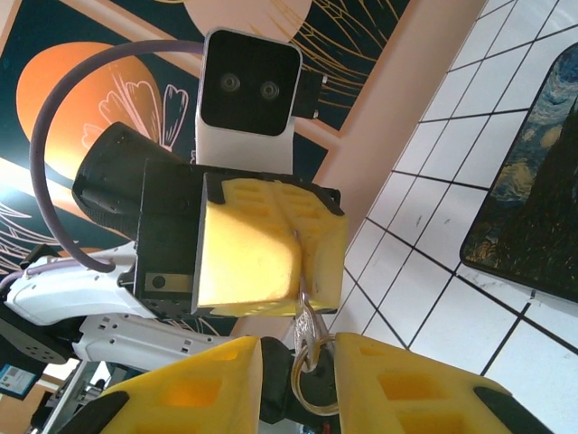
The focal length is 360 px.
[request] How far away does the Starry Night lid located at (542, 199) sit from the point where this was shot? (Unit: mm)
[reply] 217 millimetres
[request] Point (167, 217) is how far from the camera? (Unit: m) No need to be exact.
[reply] 0.16 metres
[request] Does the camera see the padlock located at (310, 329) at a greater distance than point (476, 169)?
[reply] no
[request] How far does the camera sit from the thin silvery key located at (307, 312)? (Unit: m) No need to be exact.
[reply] 0.09 metres
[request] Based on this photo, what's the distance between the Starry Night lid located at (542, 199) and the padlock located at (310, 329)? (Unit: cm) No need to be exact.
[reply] 20 centimetres
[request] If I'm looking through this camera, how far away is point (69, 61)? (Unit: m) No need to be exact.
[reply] 0.65 metres
